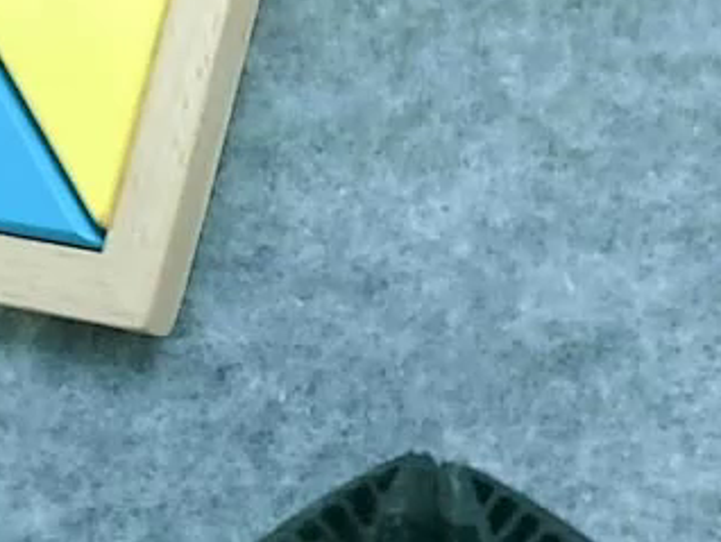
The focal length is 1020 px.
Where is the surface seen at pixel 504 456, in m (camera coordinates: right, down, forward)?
(0.020, 0.025, 0.138)

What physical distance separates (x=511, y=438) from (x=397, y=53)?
59 mm

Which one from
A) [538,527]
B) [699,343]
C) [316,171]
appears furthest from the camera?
[316,171]

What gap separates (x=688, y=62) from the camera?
141mm

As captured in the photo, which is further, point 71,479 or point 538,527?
point 71,479

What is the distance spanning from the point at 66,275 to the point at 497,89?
6.6 centimetres

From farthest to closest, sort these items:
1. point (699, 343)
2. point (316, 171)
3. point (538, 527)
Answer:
point (316, 171) → point (699, 343) → point (538, 527)

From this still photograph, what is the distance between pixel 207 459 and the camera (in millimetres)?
150

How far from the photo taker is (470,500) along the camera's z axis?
0.11 meters

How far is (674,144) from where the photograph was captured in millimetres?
139

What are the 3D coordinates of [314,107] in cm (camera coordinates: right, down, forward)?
(-0.7, -2.4, 15.5)

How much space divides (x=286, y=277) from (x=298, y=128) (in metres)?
0.02

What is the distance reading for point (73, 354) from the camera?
159mm

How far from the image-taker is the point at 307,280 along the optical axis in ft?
0.49

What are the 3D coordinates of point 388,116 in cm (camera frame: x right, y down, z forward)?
(0.4, -2.3, 15.2)

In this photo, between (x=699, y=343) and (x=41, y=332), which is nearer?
(x=699, y=343)

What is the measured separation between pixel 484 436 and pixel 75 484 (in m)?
0.06

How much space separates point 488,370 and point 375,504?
0.108 feet

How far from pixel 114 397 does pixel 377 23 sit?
0.07 m

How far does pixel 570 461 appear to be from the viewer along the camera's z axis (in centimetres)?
13.5

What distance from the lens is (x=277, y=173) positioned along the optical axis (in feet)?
0.51

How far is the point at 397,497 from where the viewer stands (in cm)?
11.3
